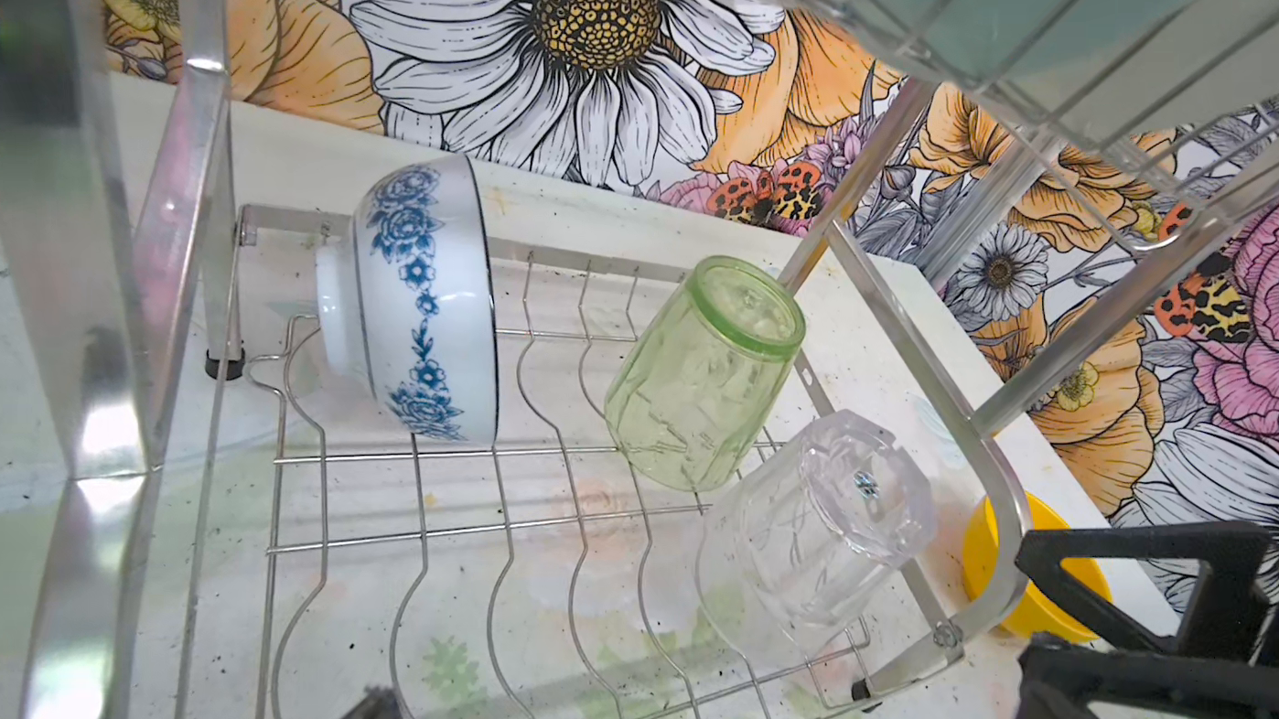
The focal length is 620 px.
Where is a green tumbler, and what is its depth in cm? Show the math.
Pixel: (707, 368)
Opposite edges: (646, 474), (766, 274)
Size in the image = √((766 − 646)² + (474 − 274)²) = 233 px
Real size ≈ 11.4 cm
Depth = focal length × real size / size in the image = 620 × 11.4 / 233 = 30.3 cm
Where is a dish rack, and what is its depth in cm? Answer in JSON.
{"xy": [109, 280], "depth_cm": 9.4}
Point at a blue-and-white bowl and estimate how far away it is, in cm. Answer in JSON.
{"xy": [402, 276], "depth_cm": 21.5}
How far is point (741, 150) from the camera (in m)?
0.65
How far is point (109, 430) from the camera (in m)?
0.12
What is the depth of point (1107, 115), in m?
0.14
